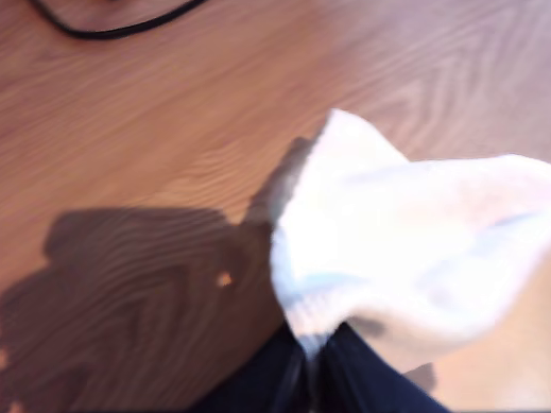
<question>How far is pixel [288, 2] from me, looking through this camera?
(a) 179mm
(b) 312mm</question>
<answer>b</answer>
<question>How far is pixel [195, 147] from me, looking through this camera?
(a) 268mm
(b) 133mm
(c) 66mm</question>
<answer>a</answer>
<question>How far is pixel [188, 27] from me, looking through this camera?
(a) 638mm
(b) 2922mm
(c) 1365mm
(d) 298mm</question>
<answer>d</answer>
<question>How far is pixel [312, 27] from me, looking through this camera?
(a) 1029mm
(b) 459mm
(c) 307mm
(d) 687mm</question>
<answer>c</answer>
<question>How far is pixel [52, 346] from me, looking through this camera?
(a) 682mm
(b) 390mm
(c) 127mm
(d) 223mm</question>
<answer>d</answer>
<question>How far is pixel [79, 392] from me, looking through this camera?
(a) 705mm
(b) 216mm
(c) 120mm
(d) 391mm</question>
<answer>b</answer>
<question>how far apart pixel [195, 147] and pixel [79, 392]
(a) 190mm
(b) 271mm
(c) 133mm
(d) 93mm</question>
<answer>c</answer>
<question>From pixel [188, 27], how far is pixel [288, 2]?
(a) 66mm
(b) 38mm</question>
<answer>a</answer>
